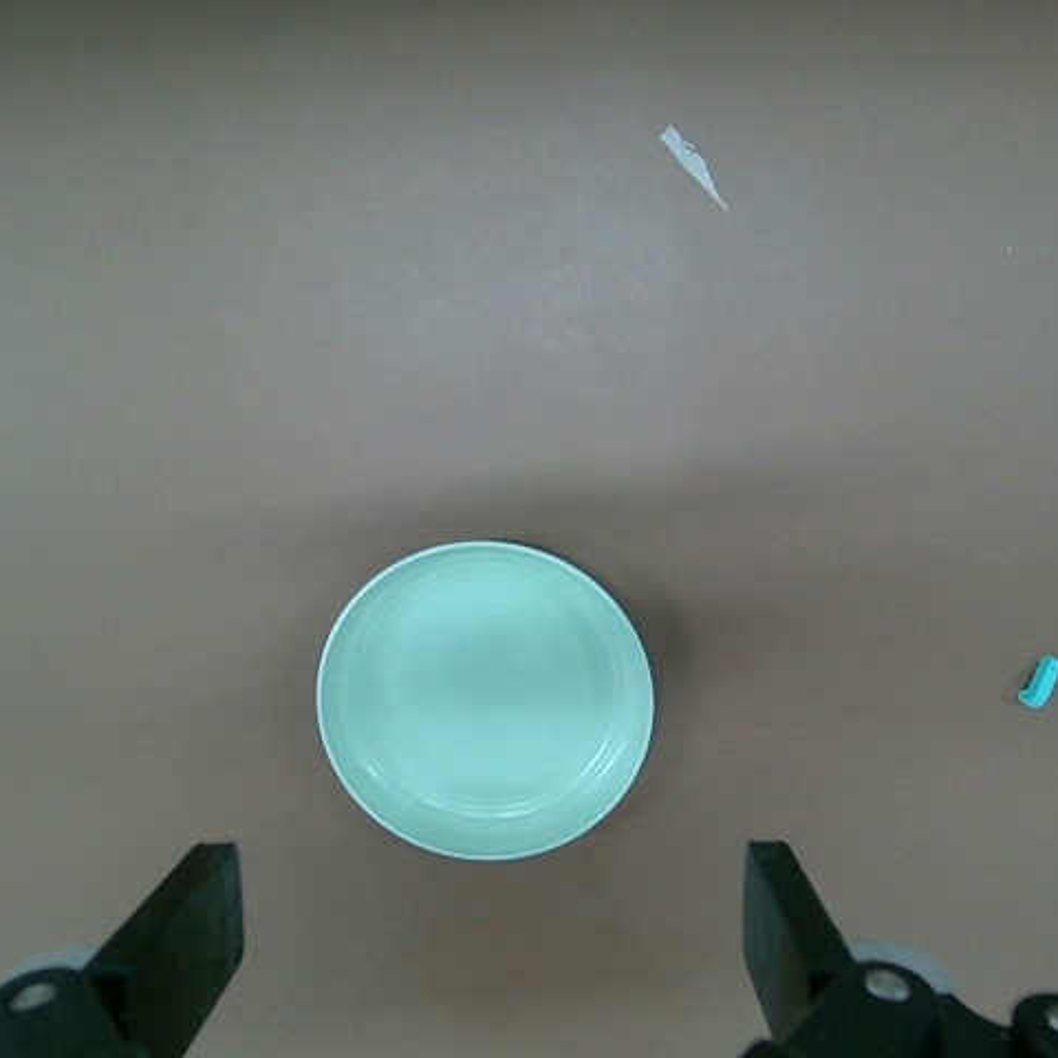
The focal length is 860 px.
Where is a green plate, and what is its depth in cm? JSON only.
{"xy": [486, 693], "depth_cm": 52.1}
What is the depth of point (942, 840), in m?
0.537
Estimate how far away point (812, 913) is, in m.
0.123
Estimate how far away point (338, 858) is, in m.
0.549
